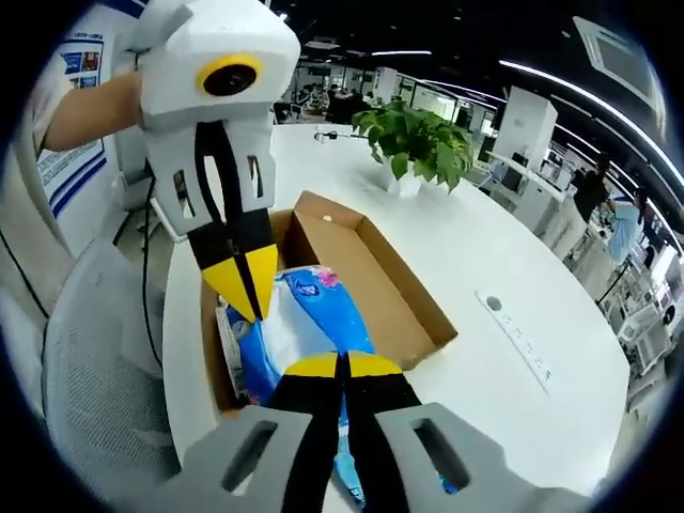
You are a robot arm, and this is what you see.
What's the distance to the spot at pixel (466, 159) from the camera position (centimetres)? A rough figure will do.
Somewhere near 58cm.
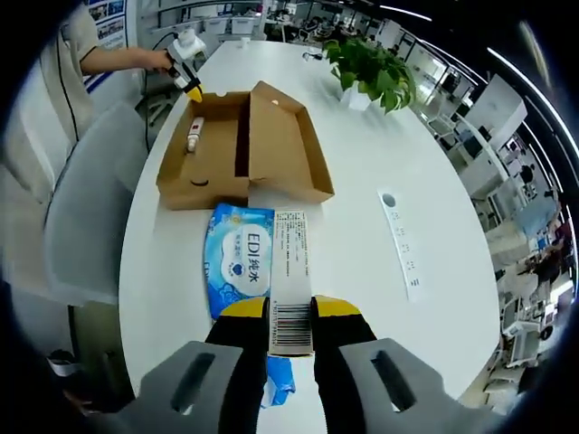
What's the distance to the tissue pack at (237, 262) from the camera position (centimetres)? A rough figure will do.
Somewhere near 26cm.
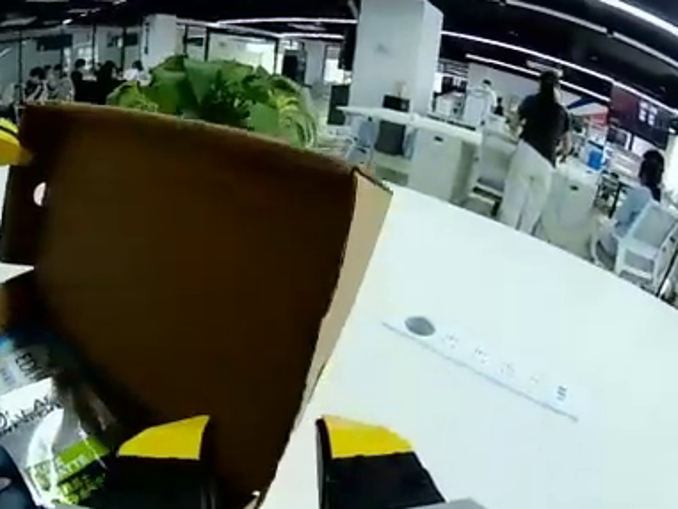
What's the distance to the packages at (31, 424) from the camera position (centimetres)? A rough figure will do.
Somewhere near 16cm.
